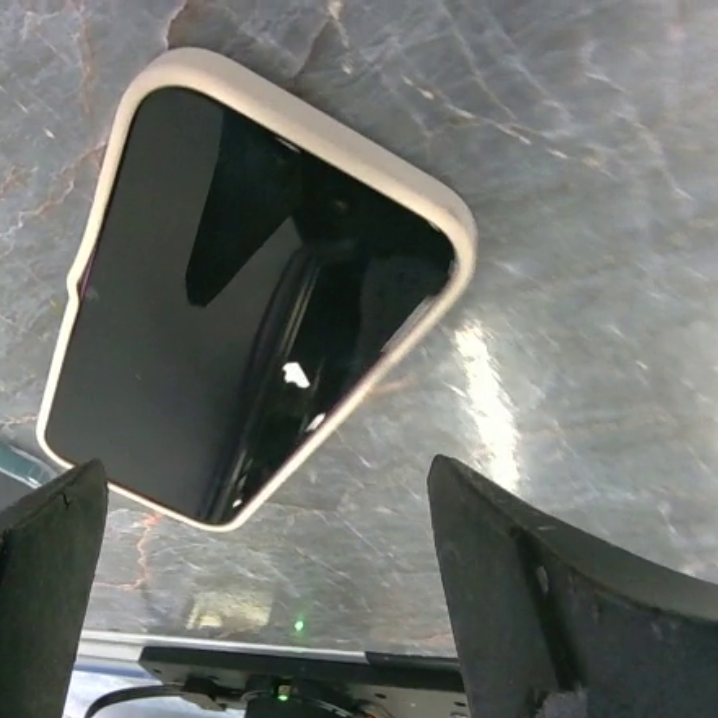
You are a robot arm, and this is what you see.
(1) Verify: width of the phone at pixel (267,259) > 2in?
(1) Yes (2) No
Solution: 1
(2) How much distance separates the camera from the phone at pixel (267,259)?
(1) 5.5in (2) 11.8in
Solution: 1
